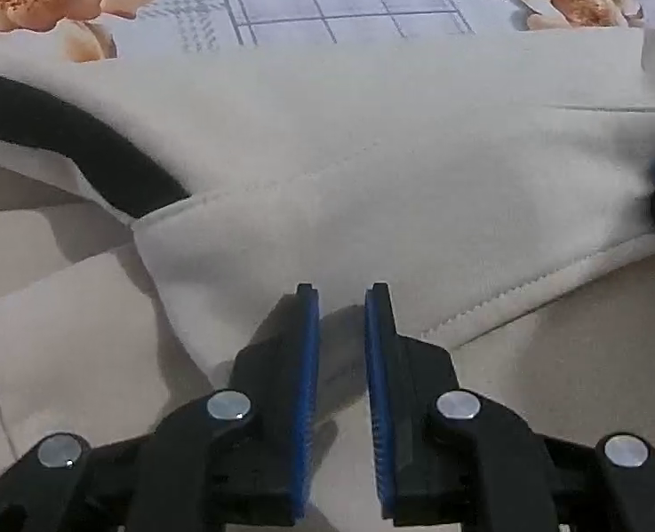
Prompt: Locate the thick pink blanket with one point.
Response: Thick pink blanket not visible

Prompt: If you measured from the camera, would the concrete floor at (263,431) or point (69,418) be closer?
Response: Concrete floor not visible

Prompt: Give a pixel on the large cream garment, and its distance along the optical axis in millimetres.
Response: (425,172), 134 mm

